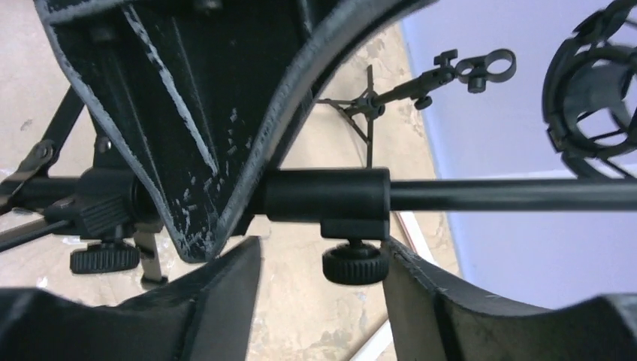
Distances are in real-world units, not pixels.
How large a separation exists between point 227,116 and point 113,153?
5.7 cm

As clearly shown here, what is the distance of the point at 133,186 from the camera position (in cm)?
11.1

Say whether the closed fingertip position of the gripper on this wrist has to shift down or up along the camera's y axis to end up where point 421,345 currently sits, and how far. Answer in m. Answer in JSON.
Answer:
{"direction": "down", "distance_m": 0.017}

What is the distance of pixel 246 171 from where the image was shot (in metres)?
0.094

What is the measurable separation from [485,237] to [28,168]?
66.4 centimetres

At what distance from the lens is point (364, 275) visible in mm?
99

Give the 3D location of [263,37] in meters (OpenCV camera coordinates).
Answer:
(-0.015, -0.037, 0.081)

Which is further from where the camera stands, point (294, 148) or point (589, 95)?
point (294, 148)

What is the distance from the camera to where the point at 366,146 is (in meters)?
0.540

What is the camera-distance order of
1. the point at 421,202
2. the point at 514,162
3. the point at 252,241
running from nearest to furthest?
the point at 421,202 → the point at 252,241 → the point at 514,162

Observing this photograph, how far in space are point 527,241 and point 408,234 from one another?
211 mm

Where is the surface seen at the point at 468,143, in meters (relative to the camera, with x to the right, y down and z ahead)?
(0.264, -0.076, 0.596)

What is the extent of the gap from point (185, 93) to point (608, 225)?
1.931 ft

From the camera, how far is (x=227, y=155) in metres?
0.095

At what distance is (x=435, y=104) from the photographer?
2.057ft

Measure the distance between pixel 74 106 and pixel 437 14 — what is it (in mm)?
593

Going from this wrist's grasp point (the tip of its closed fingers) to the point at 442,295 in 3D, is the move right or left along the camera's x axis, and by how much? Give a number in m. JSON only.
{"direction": "right", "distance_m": 0.030}

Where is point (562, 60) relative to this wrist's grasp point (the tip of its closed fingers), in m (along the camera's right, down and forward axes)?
(0.129, -0.092, 0.023)

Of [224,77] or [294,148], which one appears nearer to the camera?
[224,77]

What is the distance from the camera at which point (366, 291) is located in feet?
1.711

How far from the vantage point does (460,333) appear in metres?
0.062

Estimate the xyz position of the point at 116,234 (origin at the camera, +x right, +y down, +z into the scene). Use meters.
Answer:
(-0.074, 0.017, 0.114)

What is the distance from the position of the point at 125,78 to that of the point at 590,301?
0.361ft

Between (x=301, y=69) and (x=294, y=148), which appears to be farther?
(x=294, y=148)

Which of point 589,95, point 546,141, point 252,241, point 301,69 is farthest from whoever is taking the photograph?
point 546,141

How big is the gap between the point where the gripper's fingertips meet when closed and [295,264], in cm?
32.0

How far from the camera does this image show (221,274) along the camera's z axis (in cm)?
9.3
